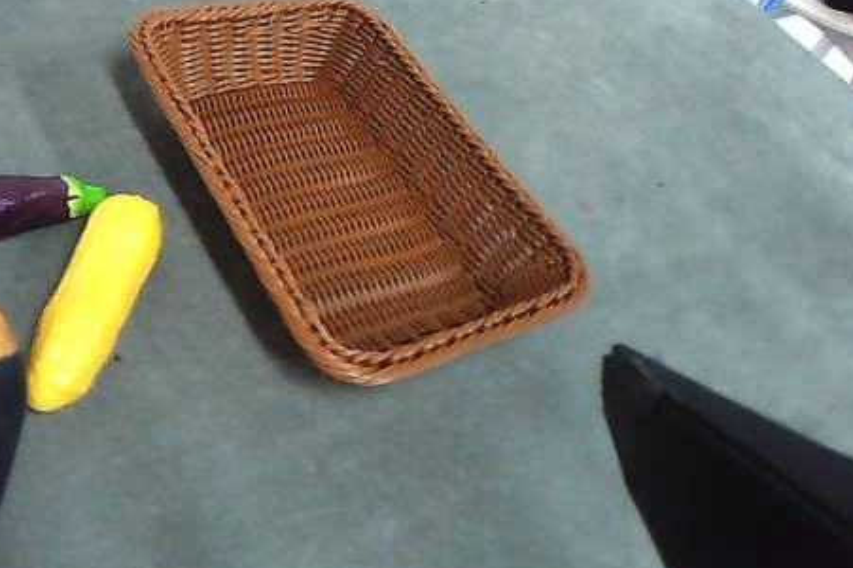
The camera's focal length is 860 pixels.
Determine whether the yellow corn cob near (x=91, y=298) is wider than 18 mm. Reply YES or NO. YES.
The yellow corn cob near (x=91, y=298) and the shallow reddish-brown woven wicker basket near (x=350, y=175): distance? About 219 mm.
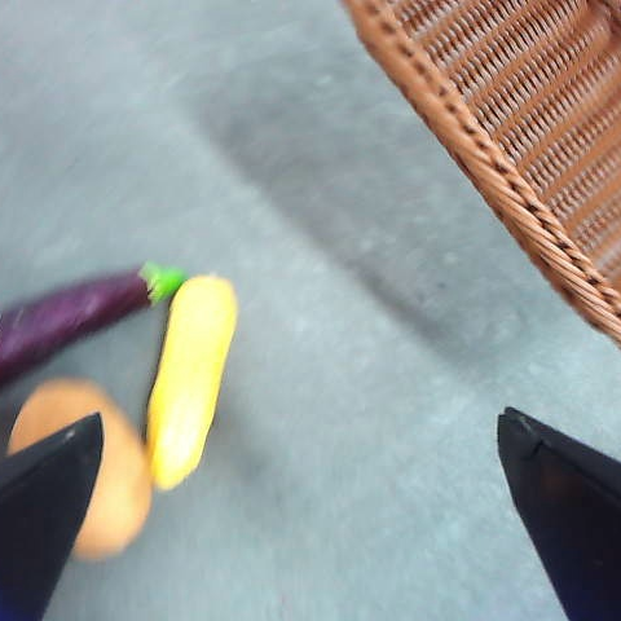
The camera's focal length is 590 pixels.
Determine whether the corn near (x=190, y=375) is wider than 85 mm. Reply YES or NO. NO.
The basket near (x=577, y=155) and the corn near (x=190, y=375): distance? About 271 mm.
